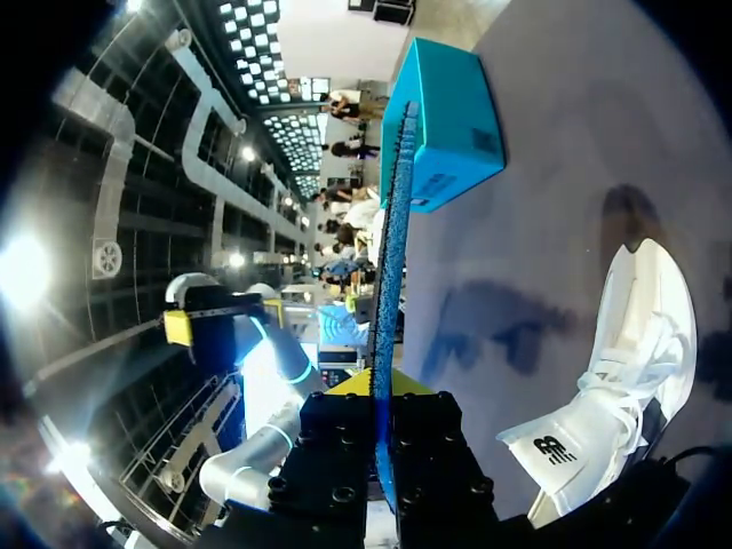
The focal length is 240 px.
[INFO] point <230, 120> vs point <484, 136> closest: Point <484, 136>
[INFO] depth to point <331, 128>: 604 centimetres
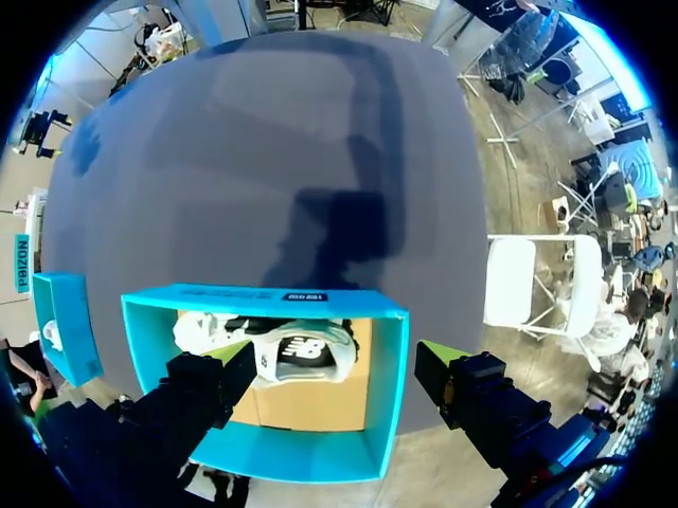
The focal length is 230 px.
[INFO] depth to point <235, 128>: 34 centimetres
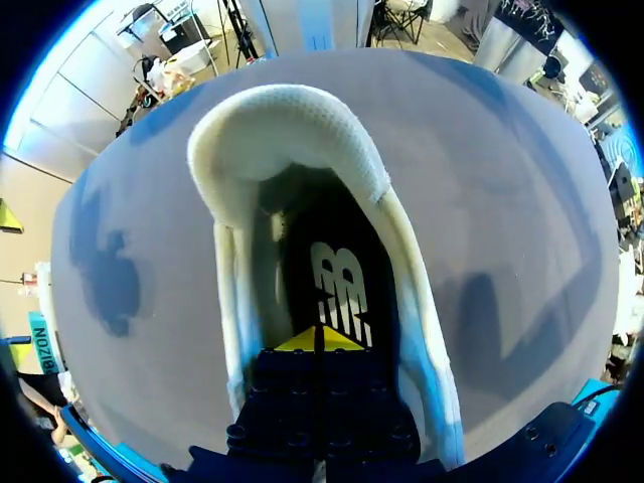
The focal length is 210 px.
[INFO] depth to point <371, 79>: 17 centimetres
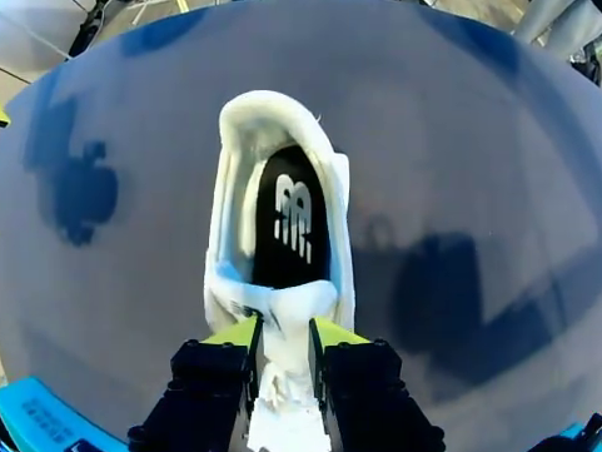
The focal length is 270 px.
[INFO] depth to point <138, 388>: 24 centimetres
